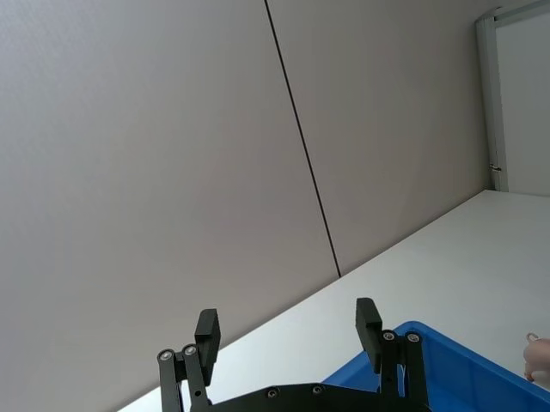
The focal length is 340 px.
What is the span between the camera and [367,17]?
0.547m

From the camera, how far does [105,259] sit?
1.423ft

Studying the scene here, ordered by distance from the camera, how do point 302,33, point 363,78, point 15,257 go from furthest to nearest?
point 363,78
point 302,33
point 15,257

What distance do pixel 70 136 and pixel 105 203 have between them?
8.9 centimetres

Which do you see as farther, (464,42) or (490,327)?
(464,42)

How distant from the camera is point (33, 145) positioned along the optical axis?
380 millimetres

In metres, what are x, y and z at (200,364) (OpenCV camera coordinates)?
(-0.034, 0.074, 0.153)

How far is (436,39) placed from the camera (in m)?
0.615

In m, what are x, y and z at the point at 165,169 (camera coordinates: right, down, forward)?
(-0.147, -0.042, 0.450)

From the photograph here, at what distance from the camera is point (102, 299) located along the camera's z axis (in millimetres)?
439

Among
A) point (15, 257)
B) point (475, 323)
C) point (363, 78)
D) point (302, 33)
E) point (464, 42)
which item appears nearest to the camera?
point (15, 257)

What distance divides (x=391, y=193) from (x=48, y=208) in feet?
1.776

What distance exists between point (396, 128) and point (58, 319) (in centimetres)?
59.8

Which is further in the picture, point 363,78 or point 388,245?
point 388,245

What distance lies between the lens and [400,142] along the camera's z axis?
2.047ft

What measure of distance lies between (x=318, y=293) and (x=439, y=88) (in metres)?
0.447

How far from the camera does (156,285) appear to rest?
468 millimetres

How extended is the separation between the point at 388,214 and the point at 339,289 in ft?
0.583

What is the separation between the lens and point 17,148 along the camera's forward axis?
0.374 m

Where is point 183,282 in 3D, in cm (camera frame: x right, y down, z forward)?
(-13.3, 11.8, 48.5)

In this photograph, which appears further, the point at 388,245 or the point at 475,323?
the point at 388,245

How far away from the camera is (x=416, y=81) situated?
614mm

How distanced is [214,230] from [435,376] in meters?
0.326
